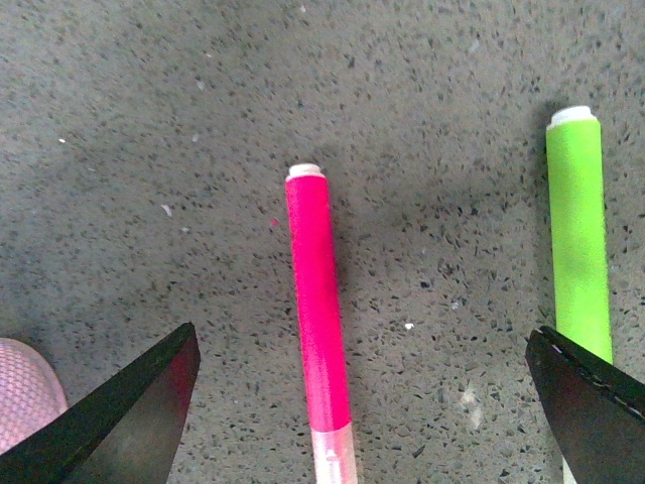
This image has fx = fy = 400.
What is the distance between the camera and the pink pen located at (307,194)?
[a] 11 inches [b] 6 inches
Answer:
b
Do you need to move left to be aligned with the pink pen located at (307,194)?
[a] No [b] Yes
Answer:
b
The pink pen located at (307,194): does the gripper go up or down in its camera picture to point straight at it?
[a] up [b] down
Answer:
a
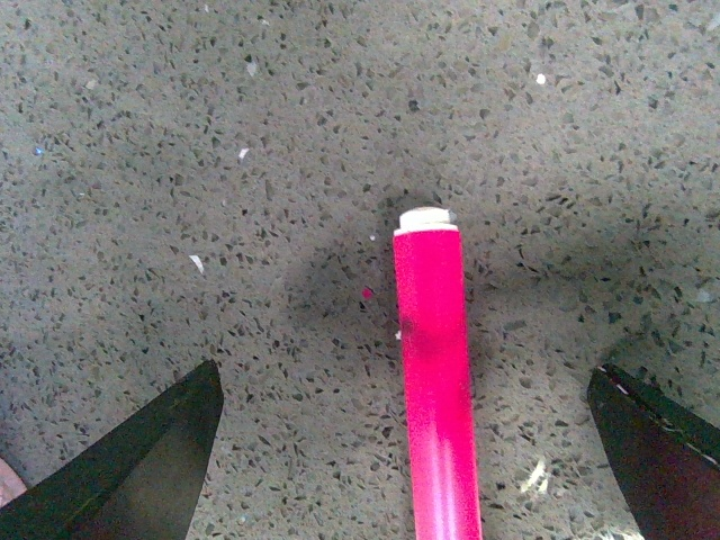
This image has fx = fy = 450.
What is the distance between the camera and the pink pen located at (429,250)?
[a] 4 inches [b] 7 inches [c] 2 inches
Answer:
a
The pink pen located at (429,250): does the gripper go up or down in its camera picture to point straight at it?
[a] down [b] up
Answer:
b
